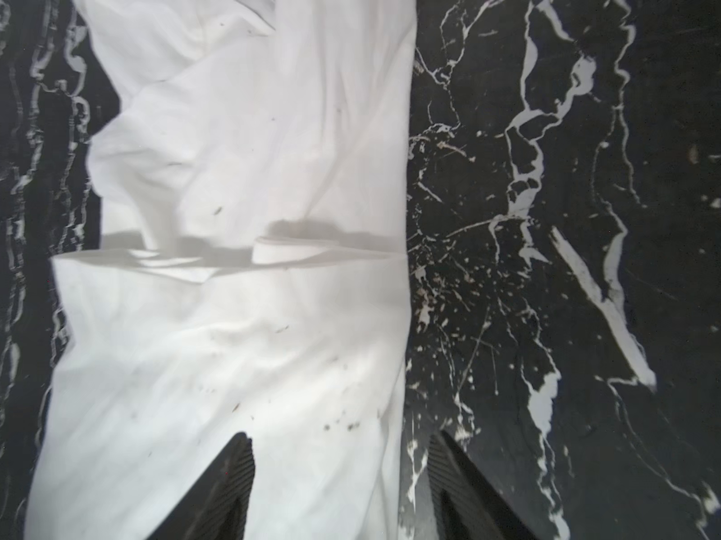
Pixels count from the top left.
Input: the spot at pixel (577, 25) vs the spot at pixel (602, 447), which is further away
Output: The spot at pixel (577, 25).
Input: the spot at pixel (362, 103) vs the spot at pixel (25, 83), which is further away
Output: The spot at pixel (25, 83).
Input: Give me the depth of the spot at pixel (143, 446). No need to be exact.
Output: 17 centimeters.
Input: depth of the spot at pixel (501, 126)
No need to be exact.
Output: 17 centimeters.
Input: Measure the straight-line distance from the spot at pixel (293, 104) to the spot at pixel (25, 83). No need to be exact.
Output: 26 centimeters.
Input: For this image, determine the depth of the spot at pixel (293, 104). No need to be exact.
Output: 18 centimeters.
